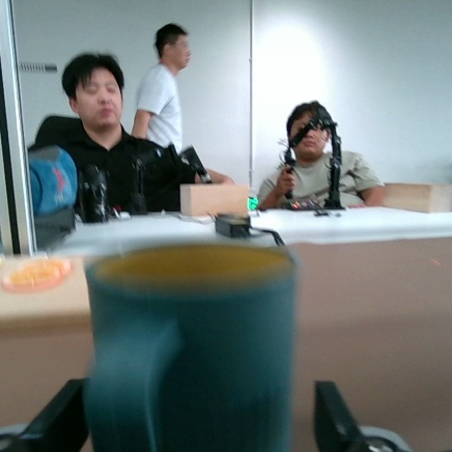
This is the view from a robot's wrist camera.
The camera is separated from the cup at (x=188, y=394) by 120 mm.
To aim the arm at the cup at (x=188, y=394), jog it 1 mm to the left and 24 mm up.
